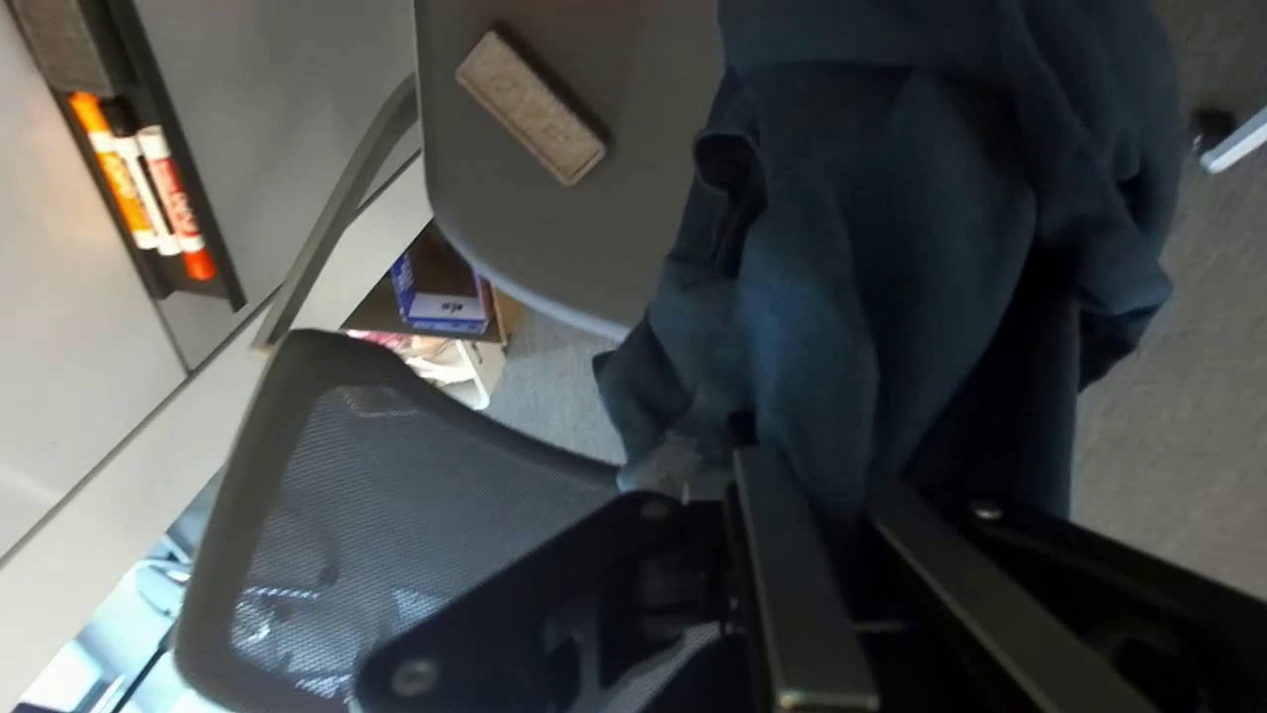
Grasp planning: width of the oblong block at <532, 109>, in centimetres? 6.0 cm, roughly.
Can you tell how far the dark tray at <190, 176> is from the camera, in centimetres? 52.5 cm or so.
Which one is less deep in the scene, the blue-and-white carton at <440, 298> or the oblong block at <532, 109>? I'd say the oblong block.
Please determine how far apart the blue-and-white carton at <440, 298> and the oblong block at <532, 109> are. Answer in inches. Around 38.5 in, point to point.
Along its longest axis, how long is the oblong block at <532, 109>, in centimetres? Roughly 12.9 cm at its longest.
